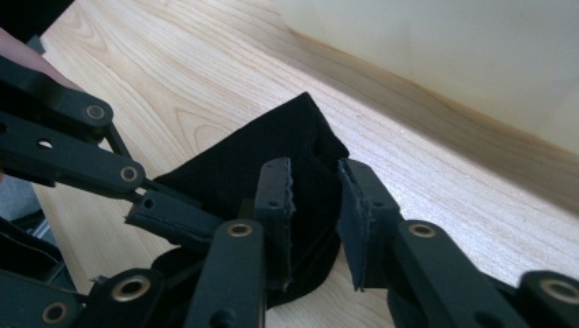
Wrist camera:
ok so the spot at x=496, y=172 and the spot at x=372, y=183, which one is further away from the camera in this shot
The spot at x=496, y=172.
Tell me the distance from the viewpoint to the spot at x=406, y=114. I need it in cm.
15.3 cm.
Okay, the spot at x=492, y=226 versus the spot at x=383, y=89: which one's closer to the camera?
The spot at x=492, y=226.
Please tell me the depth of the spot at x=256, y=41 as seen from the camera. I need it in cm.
21.5 cm.
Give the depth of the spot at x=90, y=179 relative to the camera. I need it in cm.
9.3 cm.
